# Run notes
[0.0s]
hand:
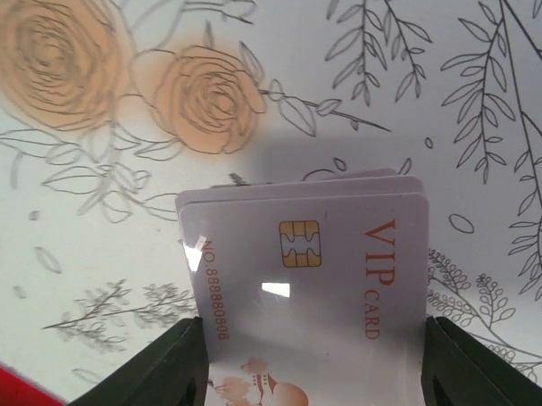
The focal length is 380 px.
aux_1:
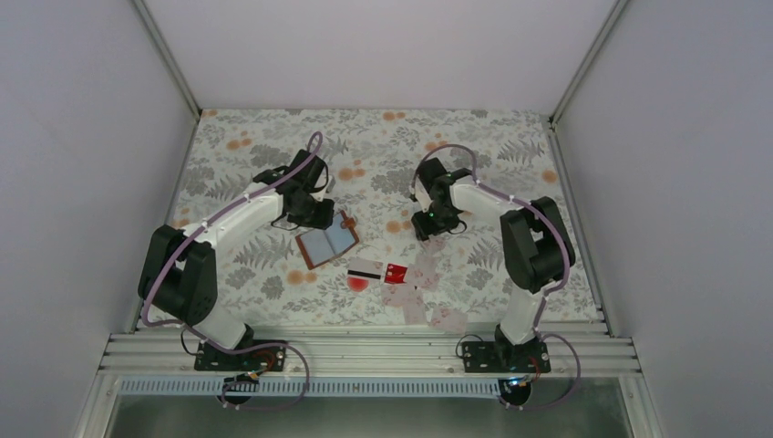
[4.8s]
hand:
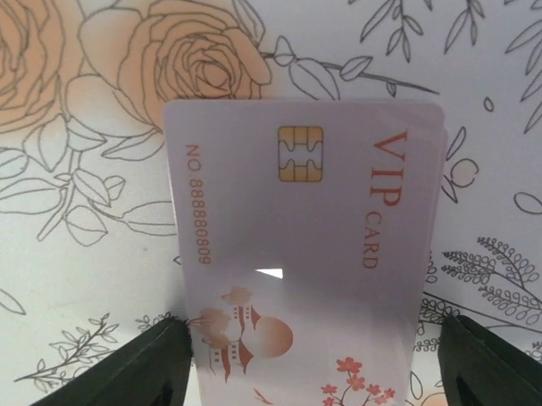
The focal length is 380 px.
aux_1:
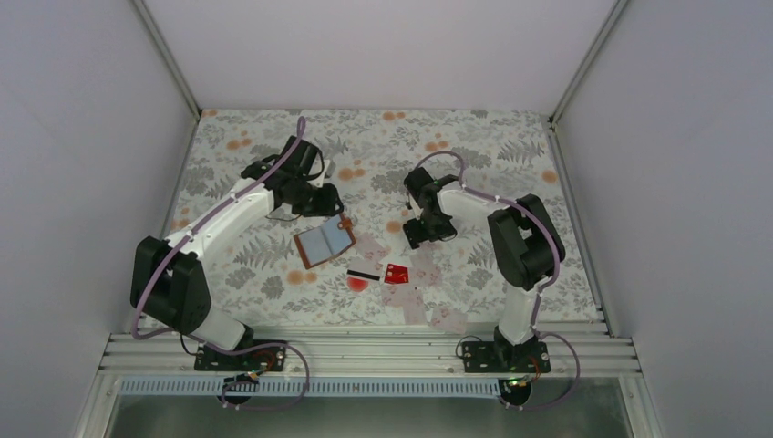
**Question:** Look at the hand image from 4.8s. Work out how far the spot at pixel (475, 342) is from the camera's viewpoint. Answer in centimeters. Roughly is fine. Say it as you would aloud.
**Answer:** seven centimetres

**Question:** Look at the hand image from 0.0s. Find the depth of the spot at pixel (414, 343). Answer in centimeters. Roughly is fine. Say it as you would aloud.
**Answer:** nine centimetres

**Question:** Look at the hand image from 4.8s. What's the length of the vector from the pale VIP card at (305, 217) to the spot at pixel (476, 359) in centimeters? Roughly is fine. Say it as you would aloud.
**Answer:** five centimetres

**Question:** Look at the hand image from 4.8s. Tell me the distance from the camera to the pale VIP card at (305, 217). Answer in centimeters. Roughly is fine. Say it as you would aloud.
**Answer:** eight centimetres

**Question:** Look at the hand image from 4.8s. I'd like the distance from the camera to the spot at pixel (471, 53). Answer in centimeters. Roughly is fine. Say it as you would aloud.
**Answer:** seven centimetres

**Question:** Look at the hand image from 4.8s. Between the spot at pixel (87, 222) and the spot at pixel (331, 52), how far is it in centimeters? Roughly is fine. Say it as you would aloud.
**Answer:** six centimetres

